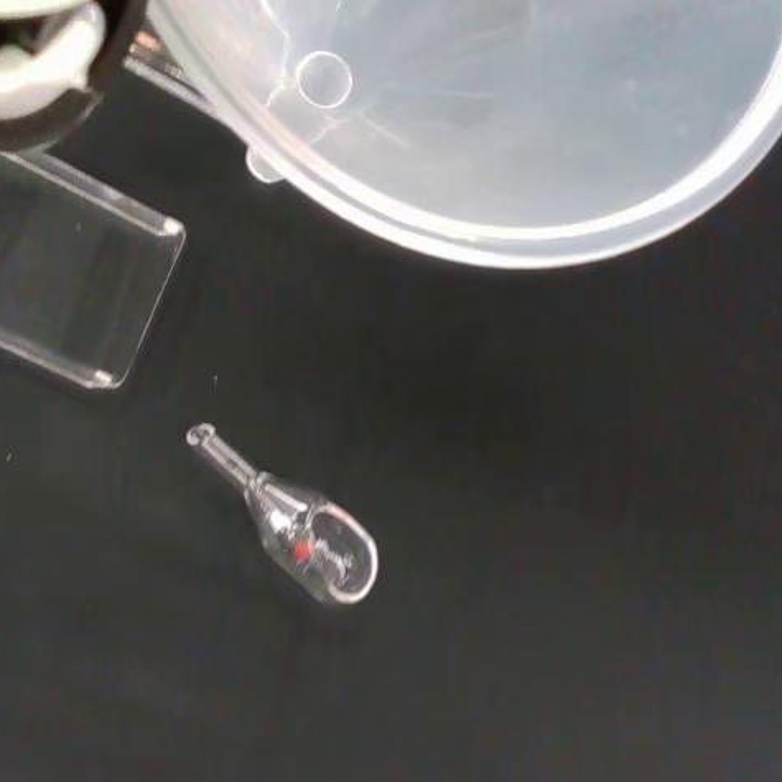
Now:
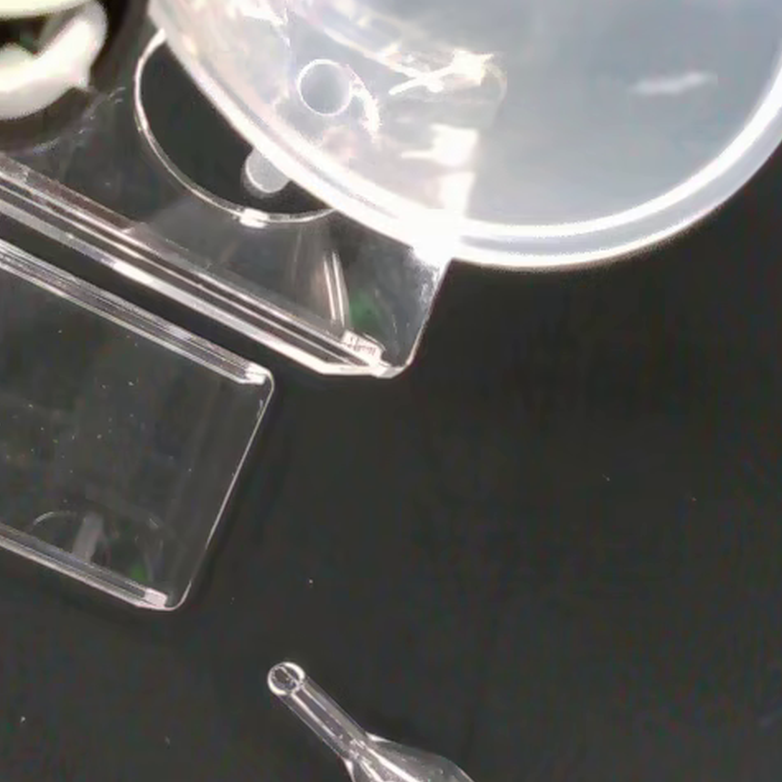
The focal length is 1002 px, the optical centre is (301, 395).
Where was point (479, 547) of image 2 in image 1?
[339, 360]
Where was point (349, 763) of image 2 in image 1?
[246, 493]
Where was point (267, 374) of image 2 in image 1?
[180, 227]
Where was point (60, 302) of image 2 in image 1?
[19, 168]
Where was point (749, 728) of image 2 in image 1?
[533, 491]
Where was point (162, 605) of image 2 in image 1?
[107, 384]
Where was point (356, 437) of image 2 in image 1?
[247, 278]
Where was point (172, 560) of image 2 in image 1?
[112, 356]
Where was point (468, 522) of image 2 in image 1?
[331, 343]
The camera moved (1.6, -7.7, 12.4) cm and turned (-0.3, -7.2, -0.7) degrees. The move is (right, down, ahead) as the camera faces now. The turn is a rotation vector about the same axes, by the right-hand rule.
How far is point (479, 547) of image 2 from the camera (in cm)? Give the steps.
Match in image 1: (339, 360)
Lens distortion: small
Corrected for the turn = (339, 360) rotated by (0.3, 7.2, 0.7) degrees = (467, 356)
Shift in y = 356 - 547 = -191 px
Pixels from centre = 356 - 395 = -39 px
Depth = (focal length * move down - pixels from centre * move ahead) / shift = (1002 * (-7.7) - (-39) * 12.4) / (-191) = (-7715.4 - (-483.6)) / (-191) = -7231.8 / (-191) = 37.9 cm
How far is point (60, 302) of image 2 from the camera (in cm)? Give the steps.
Match in image 1: (19, 168)
Lens distortion: small
Corrected for the turn = (19, 168) rotated by (0.3, 7.2, 0.7) degrees = (153, 166)
Shift in y = 166 - 302 = -136 px
Pixels from centre = 166 - 395 = -229 px
Depth = (focal length * move down - pixels from centre * move ahead) / shift = (1002 * (-7.7) - (-229) * 12.4) / (-136) = (-7715.4 - (-2839.6)) / (-136) = -4875.8 / (-136) = 35.9 cm
